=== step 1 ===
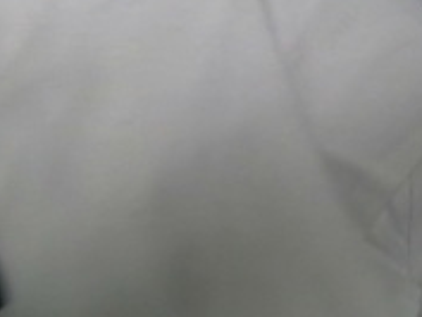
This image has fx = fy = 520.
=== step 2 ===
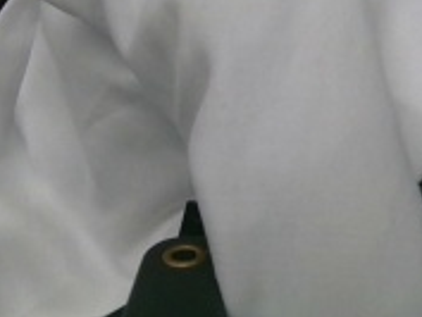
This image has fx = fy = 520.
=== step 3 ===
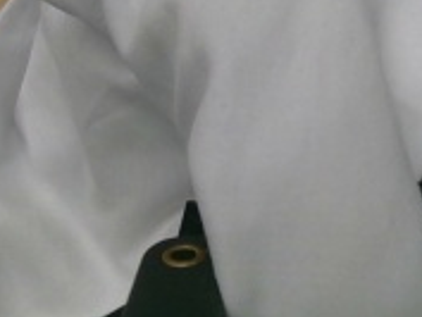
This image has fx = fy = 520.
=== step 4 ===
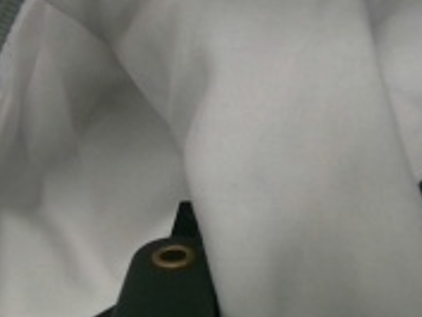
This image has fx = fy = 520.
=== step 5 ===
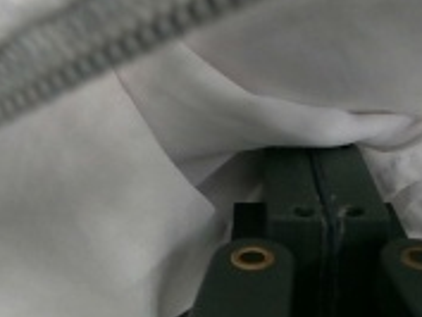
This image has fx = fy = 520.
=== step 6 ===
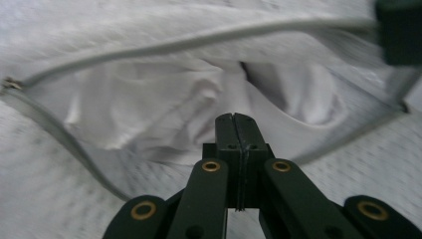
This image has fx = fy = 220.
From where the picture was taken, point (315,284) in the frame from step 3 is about seven centimetres away.
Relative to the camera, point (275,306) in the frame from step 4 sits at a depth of seven centimetres.
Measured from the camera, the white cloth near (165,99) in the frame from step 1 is nine centimetres away.
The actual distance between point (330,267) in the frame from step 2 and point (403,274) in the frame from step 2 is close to one centimetre.
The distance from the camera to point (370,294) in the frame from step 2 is seven centimetres.
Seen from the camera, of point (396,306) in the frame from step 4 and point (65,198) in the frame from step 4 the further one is point (65,198) in the frame from step 4.
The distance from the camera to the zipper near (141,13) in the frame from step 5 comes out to eight centimetres.
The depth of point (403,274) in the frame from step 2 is seven centimetres.
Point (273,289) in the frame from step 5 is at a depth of six centimetres.
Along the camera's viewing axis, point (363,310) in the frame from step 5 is eight centimetres out.
